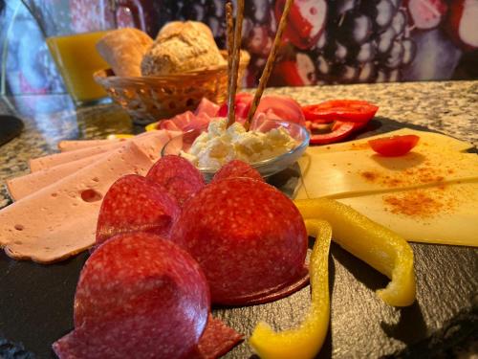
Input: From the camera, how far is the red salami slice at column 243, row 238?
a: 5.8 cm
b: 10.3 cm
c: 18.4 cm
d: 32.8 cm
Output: d
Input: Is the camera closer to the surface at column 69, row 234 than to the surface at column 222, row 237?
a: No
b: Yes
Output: a
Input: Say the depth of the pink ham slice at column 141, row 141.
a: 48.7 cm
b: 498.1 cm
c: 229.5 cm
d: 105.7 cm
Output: a
